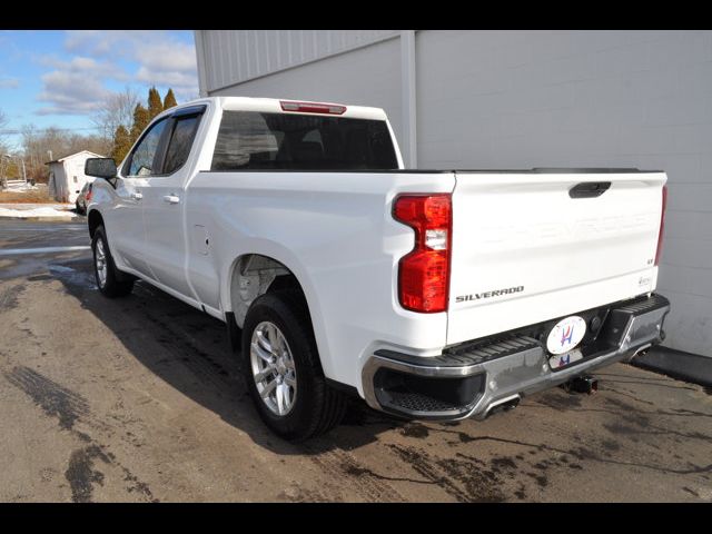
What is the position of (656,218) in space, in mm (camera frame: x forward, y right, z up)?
(3092, 1746, 281)

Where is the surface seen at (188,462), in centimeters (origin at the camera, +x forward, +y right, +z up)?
(288, -91, -106)

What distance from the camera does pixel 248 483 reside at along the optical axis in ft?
8.84

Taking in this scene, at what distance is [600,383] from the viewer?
4059 mm

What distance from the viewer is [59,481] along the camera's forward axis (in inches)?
107

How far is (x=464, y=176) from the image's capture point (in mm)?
2137

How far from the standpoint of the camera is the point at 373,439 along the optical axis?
315cm

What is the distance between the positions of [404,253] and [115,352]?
11.1ft

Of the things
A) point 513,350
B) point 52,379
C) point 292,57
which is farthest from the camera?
point 292,57

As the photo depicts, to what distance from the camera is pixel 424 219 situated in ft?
6.98

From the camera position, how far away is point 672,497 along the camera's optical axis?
265 cm

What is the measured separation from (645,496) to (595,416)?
0.88m

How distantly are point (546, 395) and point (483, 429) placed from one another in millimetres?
768

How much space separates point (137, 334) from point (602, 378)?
4071 mm

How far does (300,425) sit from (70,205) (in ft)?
133

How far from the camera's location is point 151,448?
9.93ft

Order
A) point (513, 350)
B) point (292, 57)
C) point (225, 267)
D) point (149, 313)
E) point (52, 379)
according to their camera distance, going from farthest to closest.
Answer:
point (292, 57)
point (149, 313)
point (52, 379)
point (225, 267)
point (513, 350)

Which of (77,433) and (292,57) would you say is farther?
(292,57)

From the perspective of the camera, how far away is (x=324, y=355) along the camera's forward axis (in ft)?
8.55

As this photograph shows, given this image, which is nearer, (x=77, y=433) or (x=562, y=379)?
(x=562, y=379)

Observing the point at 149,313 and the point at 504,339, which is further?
the point at 149,313

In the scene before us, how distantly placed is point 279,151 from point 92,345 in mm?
2456

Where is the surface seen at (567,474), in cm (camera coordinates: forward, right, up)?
(283, 113, -110)
